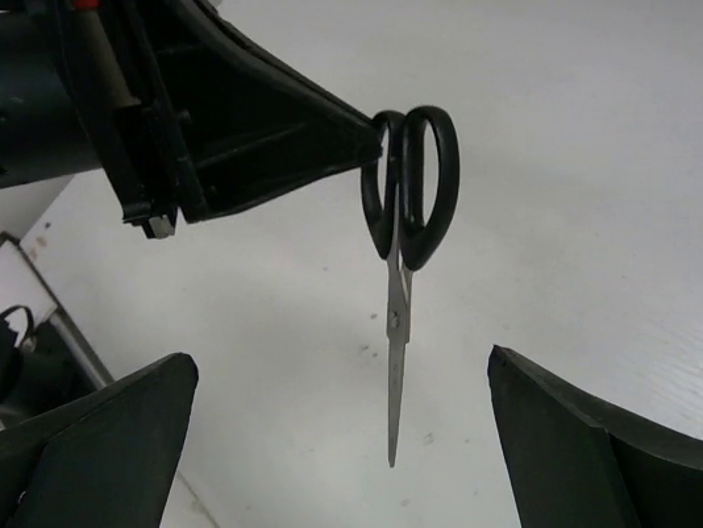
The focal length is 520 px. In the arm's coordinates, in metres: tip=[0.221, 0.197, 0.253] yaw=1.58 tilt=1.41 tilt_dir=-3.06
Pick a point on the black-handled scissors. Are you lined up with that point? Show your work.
Black-handled scissors: pixel (404, 238)
Going straight down, the gripper lands at: (499, 486)
Gap right in the image: about 0.010 m, ignoring height (the point only appears left of the landing spot because of the viewpoint)
Gap up in the image: about 0.063 m
Image right, in the arm's axes = (cos(yaw), sin(yaw)) = (cos(1.58), sin(1.58)) = (-0.009, 1.000)
Image up, in the arm's axes = (-sin(yaw), cos(yaw)) = (-1.000, -0.009)
Move = gap right * image right + gap up * image up = 0.010 * (-0.009, 1.000) + 0.063 * (-1.000, -0.009) = (-0.063, 0.009) m
New position = tip + move = (0.221, 0.197) + (-0.063, 0.009) = (0.158, 0.206) m
Distance to move = sqrt((-0.063)^2 + 0.009^2) = 0.064 m
Lined up (within 0.02 m)? 0.064 >= 0.02, so no
